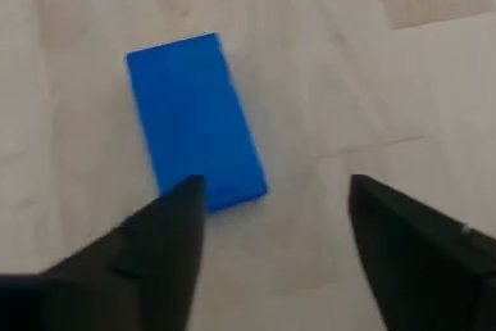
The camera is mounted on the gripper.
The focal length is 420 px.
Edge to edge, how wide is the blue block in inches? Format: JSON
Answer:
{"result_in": 1.3}
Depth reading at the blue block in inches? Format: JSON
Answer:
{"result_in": 5.5}
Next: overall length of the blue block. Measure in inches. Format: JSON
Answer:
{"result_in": 2.4}
